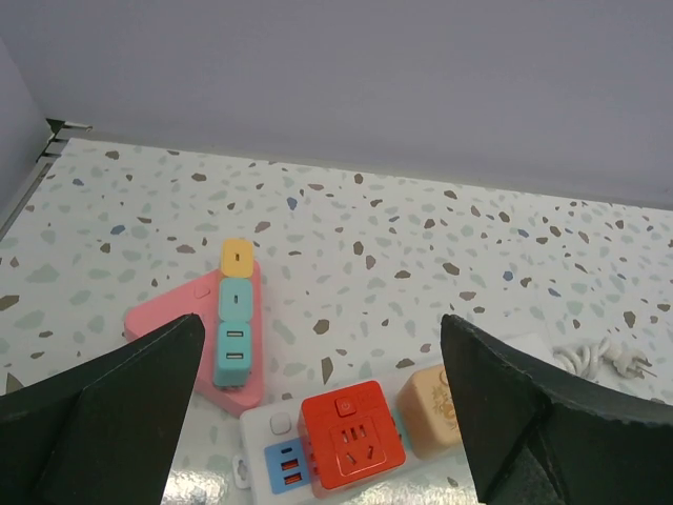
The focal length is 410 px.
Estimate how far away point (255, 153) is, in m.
0.562
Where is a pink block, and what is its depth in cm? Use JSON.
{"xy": [195, 297], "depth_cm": 37.1}
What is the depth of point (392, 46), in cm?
46.1
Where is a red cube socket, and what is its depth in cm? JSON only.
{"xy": [351, 444], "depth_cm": 27.0}
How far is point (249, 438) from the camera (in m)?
0.318
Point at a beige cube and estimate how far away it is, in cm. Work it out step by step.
Position in the image: (424, 399)
Edges: (416, 372), (437, 454)
Apparent span = sqrt((437 - 416)^2 + (454 - 372)^2) = 85 px
True span ≈ 5.9 cm
Depth = focal length * true span / apparent span = 410 * 5.9 / 85 = 28.5 cm
